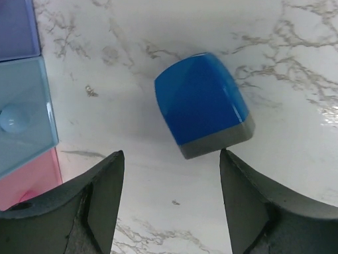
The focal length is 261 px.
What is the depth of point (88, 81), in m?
0.185
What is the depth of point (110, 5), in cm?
15.8
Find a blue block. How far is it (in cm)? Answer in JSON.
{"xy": [200, 100], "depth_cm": 13.8}
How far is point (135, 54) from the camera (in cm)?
16.4
